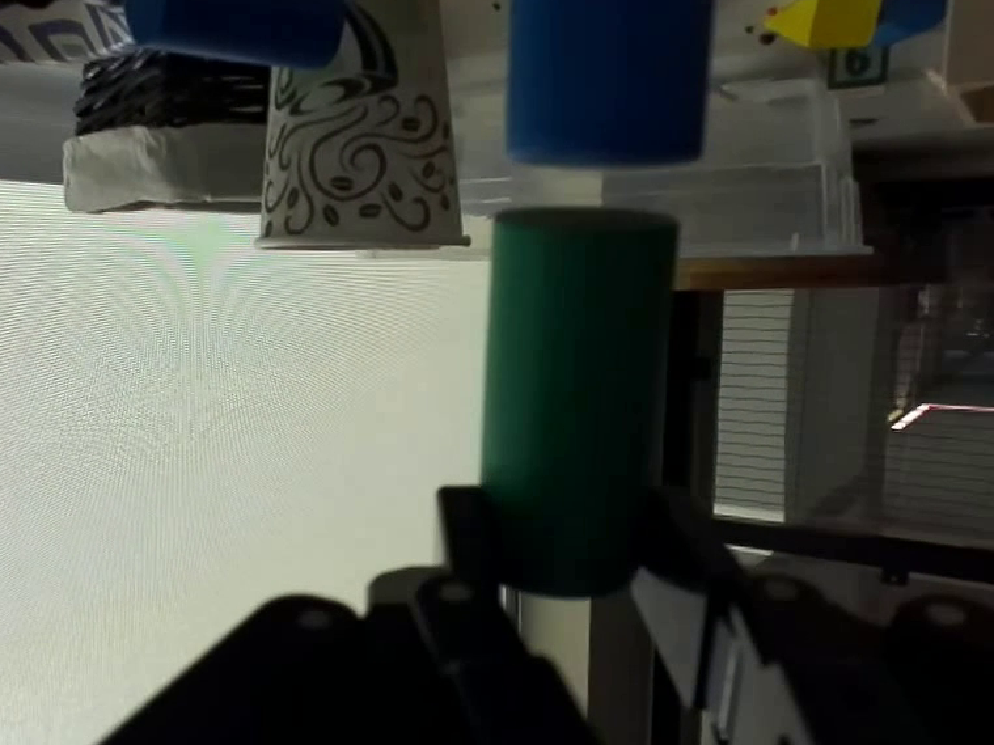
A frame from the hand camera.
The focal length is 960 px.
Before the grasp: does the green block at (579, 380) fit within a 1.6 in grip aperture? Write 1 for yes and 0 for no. 1
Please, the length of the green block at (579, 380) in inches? 2.4 in
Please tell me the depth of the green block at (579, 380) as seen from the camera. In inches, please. 5.6 in
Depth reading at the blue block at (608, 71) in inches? 5.2 in
